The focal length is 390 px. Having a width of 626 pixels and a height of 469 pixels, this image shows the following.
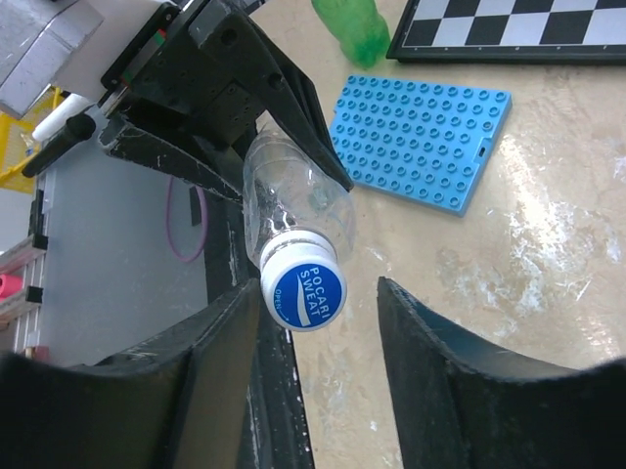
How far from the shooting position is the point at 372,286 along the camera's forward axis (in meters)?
0.396

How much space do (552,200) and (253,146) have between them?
269mm

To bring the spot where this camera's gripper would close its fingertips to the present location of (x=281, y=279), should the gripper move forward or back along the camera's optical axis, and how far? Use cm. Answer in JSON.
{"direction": "back", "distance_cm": 1.9}

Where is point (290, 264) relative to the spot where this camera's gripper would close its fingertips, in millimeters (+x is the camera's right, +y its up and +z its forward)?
(-9, 10, -19)

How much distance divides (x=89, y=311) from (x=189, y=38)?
578mm

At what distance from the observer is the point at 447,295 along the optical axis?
0.357 m

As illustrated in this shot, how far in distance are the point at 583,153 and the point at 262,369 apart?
14.94 inches

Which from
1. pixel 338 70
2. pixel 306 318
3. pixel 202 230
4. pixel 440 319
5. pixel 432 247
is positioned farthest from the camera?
pixel 202 230

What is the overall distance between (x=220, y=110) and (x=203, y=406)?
0.187 m

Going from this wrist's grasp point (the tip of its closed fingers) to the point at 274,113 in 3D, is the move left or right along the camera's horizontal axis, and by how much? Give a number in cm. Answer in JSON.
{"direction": "left", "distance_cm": 2.3}

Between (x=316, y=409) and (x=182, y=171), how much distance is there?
286mm

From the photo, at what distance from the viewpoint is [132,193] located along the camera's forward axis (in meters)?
0.641

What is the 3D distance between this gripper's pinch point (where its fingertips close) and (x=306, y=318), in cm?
1.7

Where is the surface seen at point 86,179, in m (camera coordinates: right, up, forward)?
(-0.450, 0.117, 0.732)

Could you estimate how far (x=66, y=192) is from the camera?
75.7 cm

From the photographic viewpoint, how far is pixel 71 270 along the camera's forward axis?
669 millimetres

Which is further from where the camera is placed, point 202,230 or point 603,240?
point 202,230

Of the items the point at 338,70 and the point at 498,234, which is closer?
the point at 498,234

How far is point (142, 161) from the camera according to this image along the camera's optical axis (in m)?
0.194

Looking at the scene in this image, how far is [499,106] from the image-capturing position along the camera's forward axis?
0.361 metres

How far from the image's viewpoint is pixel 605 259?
0.304 metres

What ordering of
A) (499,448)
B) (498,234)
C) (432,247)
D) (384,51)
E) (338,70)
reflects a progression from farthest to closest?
(338,70)
(384,51)
(432,247)
(498,234)
(499,448)

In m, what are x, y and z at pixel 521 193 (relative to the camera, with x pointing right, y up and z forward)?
(0.183, 0.042, 0.349)

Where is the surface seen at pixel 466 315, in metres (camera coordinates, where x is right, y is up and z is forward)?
(0.130, -0.067, 0.344)

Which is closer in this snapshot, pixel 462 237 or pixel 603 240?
pixel 603 240

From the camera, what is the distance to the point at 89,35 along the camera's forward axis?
13.1 centimetres

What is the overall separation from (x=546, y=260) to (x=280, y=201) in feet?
0.864
